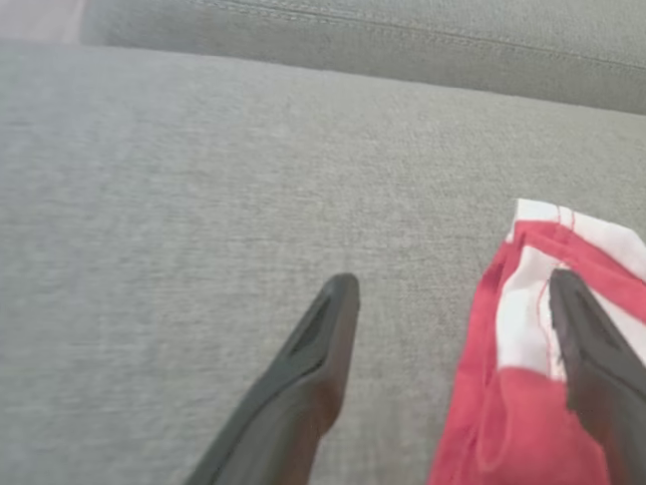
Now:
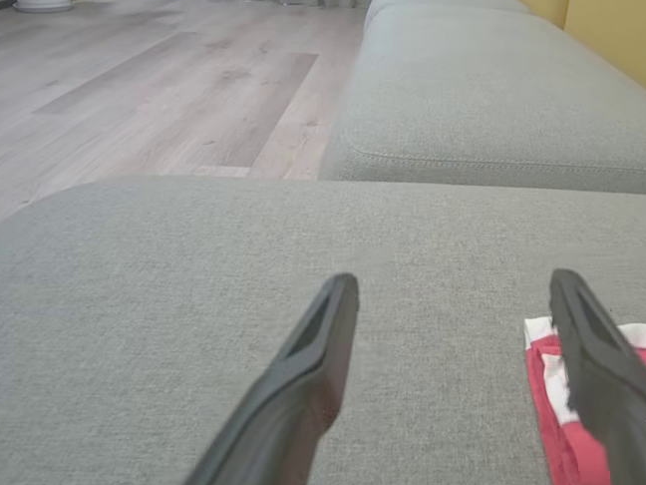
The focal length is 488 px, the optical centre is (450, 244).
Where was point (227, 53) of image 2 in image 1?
out of view
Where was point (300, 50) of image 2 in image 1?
out of view
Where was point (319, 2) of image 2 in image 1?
out of view
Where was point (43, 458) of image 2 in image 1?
out of view
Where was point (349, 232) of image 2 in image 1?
out of view
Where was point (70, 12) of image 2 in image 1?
out of view
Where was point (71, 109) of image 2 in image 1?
out of view
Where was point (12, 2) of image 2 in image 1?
out of view
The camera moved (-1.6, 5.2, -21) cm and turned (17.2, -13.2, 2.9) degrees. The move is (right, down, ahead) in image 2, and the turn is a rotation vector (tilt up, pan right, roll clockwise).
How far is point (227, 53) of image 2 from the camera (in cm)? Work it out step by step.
Match in image 1: out of view, so can't triangulate
Estimated depth ≈ 215.8 cm
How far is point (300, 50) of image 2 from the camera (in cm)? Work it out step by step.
Match in image 1: out of view, so can't triangulate
Estimated depth ≈ 231.1 cm
